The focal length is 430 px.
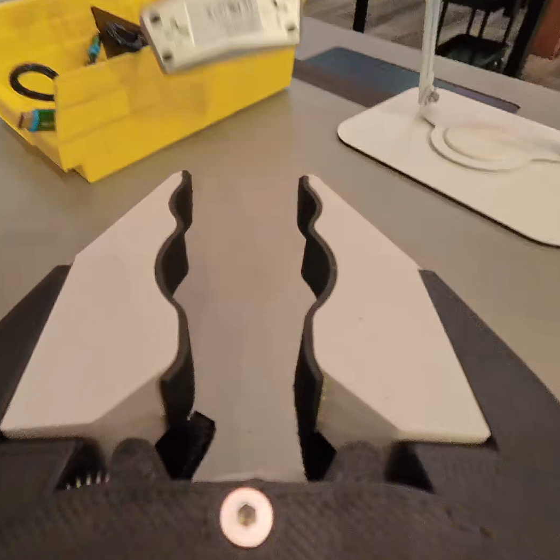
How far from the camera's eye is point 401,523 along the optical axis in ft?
0.181

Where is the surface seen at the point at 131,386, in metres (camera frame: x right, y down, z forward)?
(-0.024, 0.016, 0.070)

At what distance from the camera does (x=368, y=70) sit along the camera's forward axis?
20.62 inches

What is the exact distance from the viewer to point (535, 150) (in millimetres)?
394

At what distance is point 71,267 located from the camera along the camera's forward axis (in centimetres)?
9.0

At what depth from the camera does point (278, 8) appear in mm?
231

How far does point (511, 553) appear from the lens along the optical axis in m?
0.054

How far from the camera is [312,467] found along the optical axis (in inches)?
8.81

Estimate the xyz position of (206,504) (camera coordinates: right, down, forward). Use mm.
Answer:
(-9, 26, 54)

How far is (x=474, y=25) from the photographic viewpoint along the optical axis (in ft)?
8.758

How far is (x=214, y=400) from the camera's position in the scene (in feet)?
0.797

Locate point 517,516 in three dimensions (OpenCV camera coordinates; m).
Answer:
(0.029, 0.029, 0.061)
